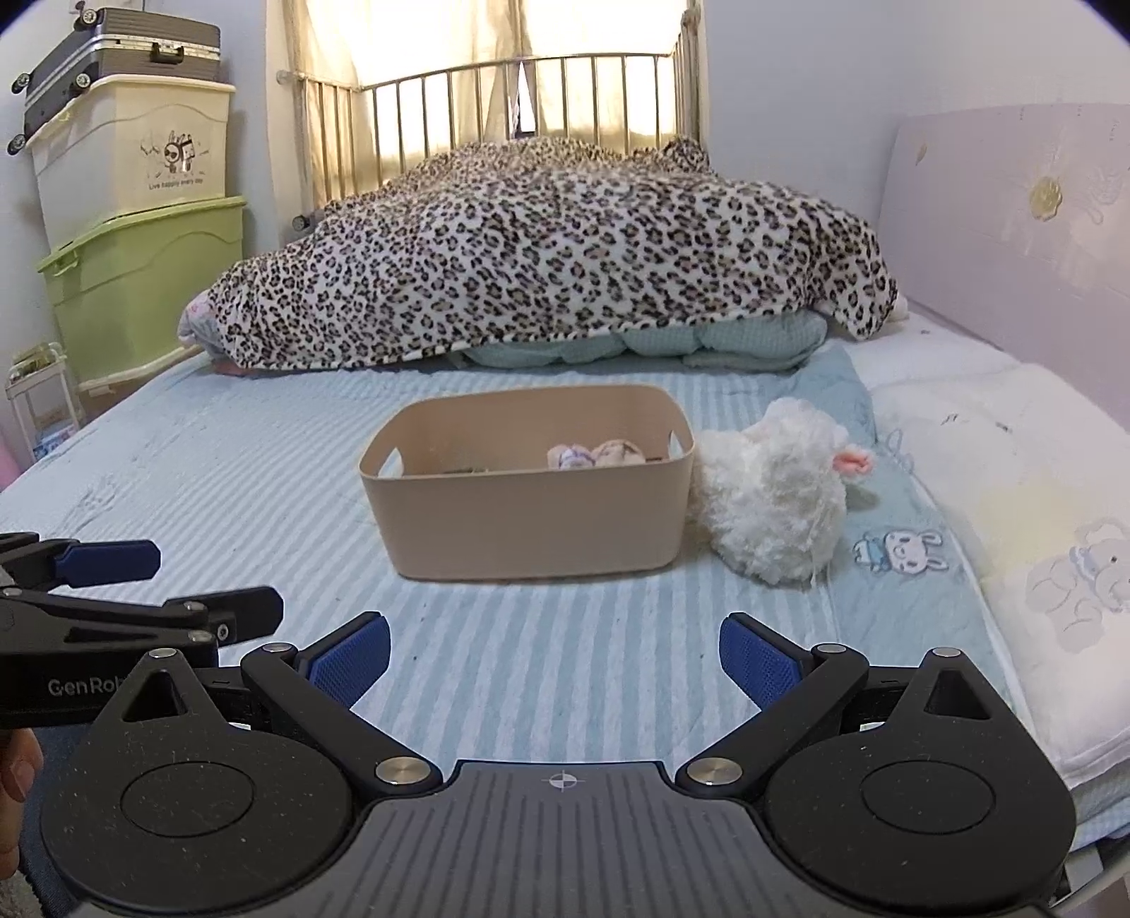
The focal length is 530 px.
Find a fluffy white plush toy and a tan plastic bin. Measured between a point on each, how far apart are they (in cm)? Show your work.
Fluffy white plush toy: at (773, 505), depth ~ 42.5 cm
Tan plastic bin: at (530, 523), depth ~ 43.4 cm
Gap in the image plane ~ 20.7 cm
Depth gap = 43.4 - 42.5 = 0.9 cm
Straight-line distance = sqrt(gap in the image plane**2 + depth gap**2) = sqrt(20.7**2 + 0.9**2) = 20.7 cm
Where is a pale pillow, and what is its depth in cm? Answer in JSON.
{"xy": [1002, 494], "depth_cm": 42.1}
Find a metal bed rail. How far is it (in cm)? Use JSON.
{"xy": [509, 98], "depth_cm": 173.4}
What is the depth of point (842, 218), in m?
0.749
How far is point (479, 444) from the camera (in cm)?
61.0
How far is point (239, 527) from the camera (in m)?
0.561
